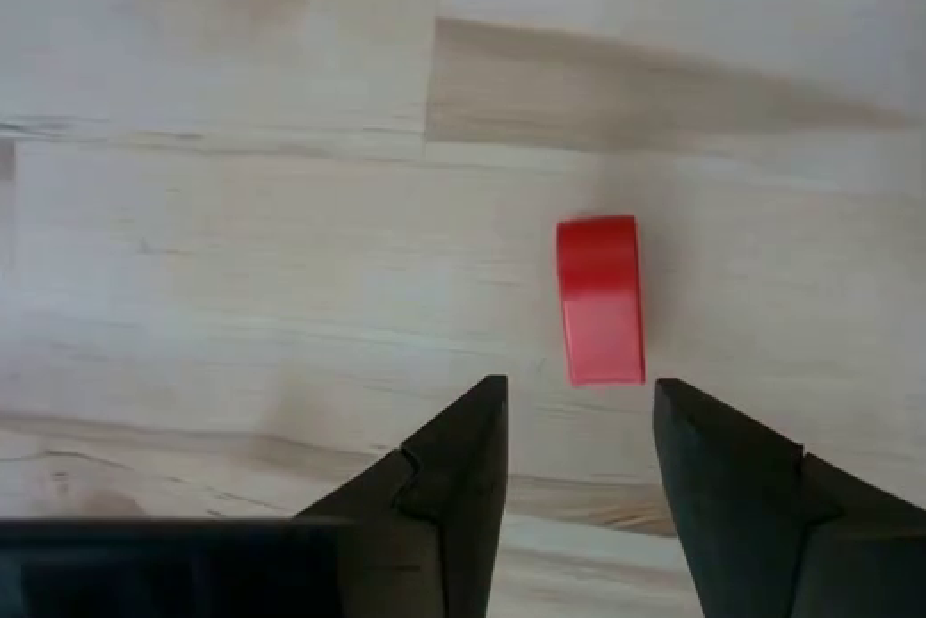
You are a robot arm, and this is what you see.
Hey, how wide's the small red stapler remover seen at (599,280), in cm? 1.7 cm
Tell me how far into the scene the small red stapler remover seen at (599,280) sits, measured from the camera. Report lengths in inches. 4.9 in
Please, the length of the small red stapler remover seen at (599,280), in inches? 1.5 in
